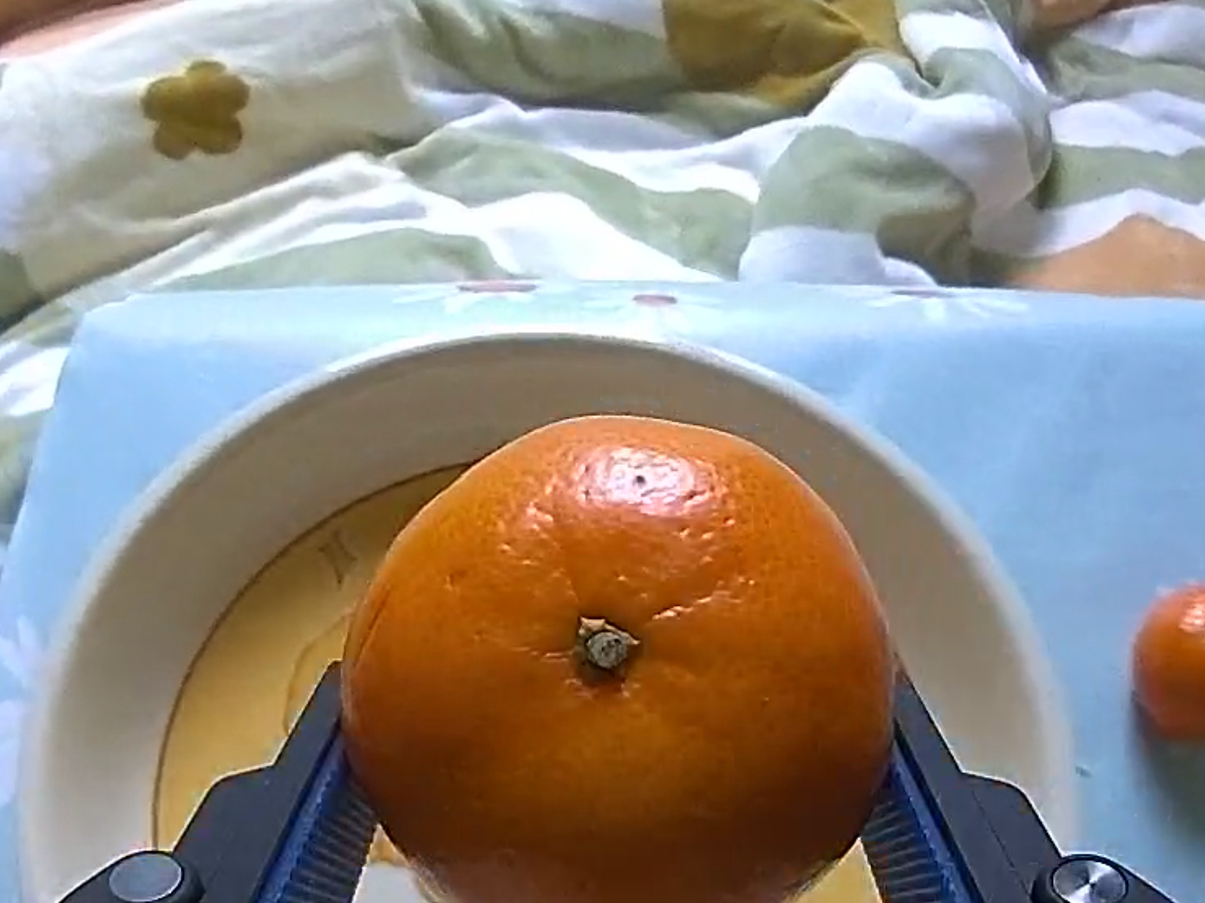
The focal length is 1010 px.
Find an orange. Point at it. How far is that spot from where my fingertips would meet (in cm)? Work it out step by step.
Where the fingertips would meet: pixel (619, 690), depth: about 13.1 cm
Orange: pixel (613, 672), depth: about 8.3 cm
Forward = object depth - fingertip depth = 8.3 - 13.1 = -4.8 cm
Right of the fingertips: about 0.0 cm
Down from the fingertips: about -1.4 cm
Distance = sqrt(forward^2 + right^2 + down^2) = sqrt((-4.8)^2 + 0.0^2 + (-1.4)^2) = 5.0 cm
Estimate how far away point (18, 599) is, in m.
0.214
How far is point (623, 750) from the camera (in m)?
0.081
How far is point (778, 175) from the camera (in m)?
0.485
